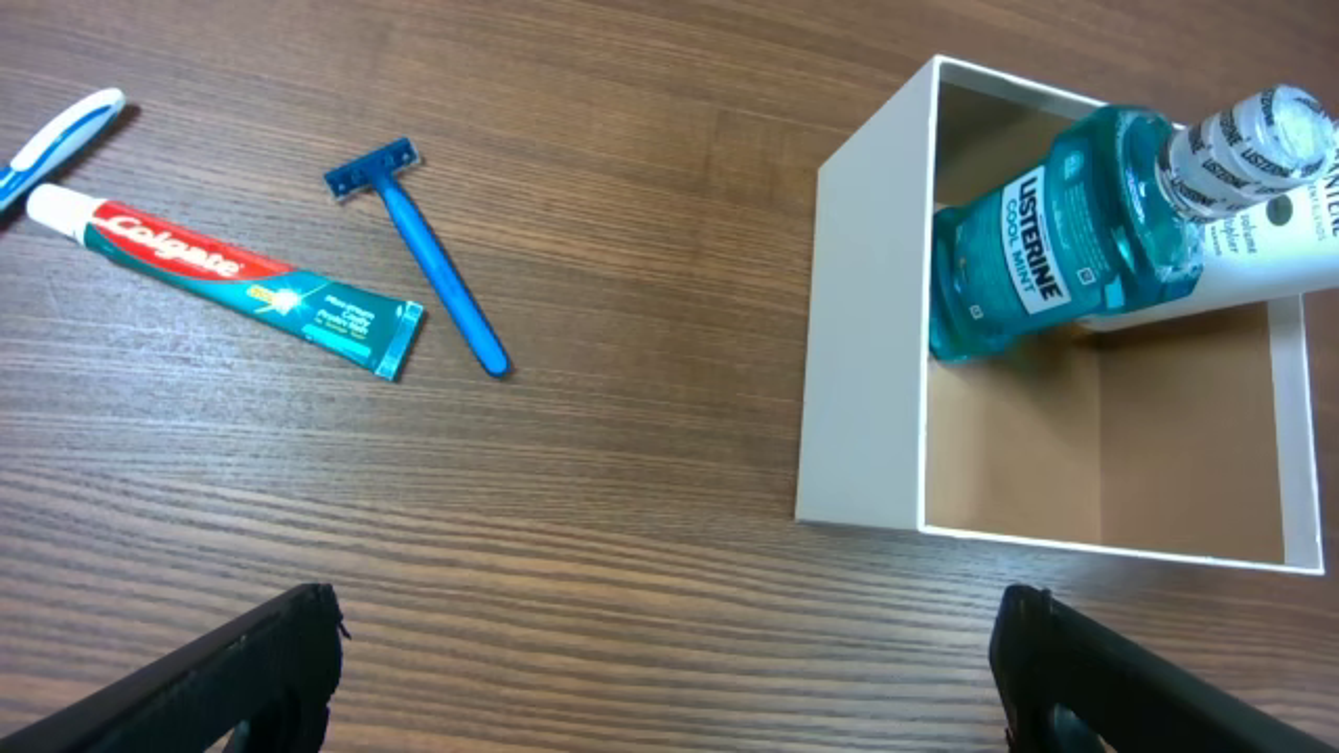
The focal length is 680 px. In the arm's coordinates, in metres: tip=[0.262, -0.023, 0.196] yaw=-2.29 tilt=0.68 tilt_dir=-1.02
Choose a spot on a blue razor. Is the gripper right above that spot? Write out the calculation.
Blue razor: pixel (429, 249)
Where the gripper would land: (554, 541)
Error right in the picture ≈ -0.059 m
Error up in the picture ≈ 0.122 m
Picture right, in the arm's axes = (cos(yaw), sin(yaw)) = (cos(-2.29), sin(-2.29)) = (-0.659, -0.752)
Picture up, in the arm's axes = (-sin(yaw), cos(yaw)) = (0.752, -0.659)
Move = error right × picture right + error up × picture up = -0.059 × (-0.659, -0.752) + 0.122 × (0.752, -0.659) = (0.131, -0.036) m
Goal = tip + move = (0.262, -0.023) + (0.131, -0.036) = (0.393, -0.059) m
Distance to move = √(0.131² + (-0.036)²) = 0.136 m
Lined up (within 0.02 m)? 0.136 ≥ 0.02, so no
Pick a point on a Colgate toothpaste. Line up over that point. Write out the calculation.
Colgate toothpaste: pixel (220, 264)
Where the gripper would land: (554, 541)
Error right in the picture ≈ -0.138 m
Error up in the picture ≈ 0.108 m
Picture right, in the arm's axes = (cos(yaw), sin(yaw)) = (cos(-2.29), sin(-2.29)) = (-0.659, -0.752)
Picture up, in the arm's axes = (-sin(yaw), cos(yaw)) = (0.752, -0.659)
Move = error right × picture right + error up × picture up = -0.138 × (-0.659, -0.752) + 0.108 × (0.752, -0.659) = (0.172, 0.033) m
Goal = tip + move = (0.262, -0.023) + (0.172, 0.033) = (0.434, 0.010) m
Distance to move = √(0.172² + 0.033²) = 0.175 m
Lined up before the move (within 0.02 m)? 0.175 ≥ 0.02, so no
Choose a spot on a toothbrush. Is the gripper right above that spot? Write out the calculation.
Toothbrush: pixel (59, 143)
Where the gripper would land: (554, 541)
Error right in the picture ≈ -0.203 m
Error up in the picture ≈ 0.154 m
Picture right, in the arm's axes = (cos(yaw), sin(yaw)) = (cos(-2.29), sin(-2.29)) = (-0.659, -0.752)
Picture up, in the arm's axes = (-sin(yaw), cos(yaw)) = (0.752, -0.659)
Move = error right × picture right + error up × picture up = -0.203 × (-0.659, -0.752) + 0.154 × (0.752, -0.659) = (0.250, 0.051) m
Goal = tip + move = (0.262, -0.023) + (0.250, 0.051) = (0.512, 0.028) m
Distance to move = √(0.250² + 0.051²) = 0.255 m
Lined up (within 0.02 m)? 0.255 ≥ 0.02, so no
